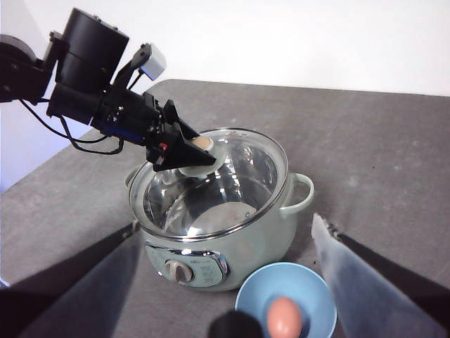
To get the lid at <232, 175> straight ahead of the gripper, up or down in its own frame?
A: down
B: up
A: down
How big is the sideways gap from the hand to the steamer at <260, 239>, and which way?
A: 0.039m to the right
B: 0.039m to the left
A: 0.039m to the right
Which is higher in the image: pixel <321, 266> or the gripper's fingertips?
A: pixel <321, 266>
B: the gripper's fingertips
B: the gripper's fingertips
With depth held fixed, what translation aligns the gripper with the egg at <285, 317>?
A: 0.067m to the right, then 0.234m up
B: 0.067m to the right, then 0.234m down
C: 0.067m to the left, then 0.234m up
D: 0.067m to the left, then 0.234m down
B: 0.067m to the right, then 0.234m down
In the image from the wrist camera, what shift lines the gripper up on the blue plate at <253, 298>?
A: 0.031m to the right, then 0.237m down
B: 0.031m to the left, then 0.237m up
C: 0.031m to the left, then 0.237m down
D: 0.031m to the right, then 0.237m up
A: 0.031m to the right, then 0.237m down
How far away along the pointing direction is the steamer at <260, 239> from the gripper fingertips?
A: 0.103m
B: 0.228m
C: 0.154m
B: 0.228m
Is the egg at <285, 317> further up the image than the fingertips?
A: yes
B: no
B: no
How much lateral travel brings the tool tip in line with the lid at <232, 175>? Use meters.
0.004m to the right
